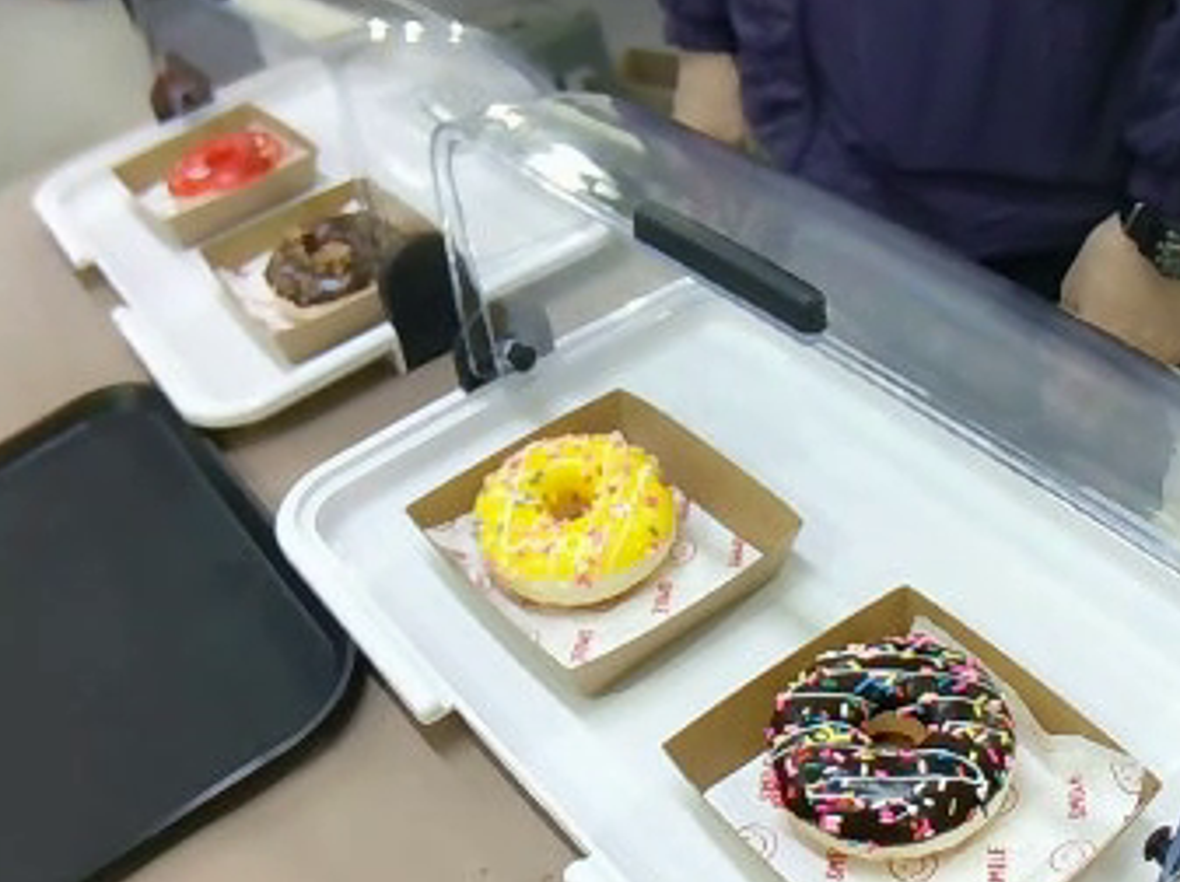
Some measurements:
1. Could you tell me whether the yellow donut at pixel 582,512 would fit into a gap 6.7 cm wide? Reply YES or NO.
NO
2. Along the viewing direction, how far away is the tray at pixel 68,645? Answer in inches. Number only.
22.7
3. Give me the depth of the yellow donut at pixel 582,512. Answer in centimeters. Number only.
57.4
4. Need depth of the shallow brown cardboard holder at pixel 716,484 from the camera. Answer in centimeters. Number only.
59.5
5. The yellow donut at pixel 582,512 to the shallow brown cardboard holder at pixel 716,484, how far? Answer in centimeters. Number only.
6.5
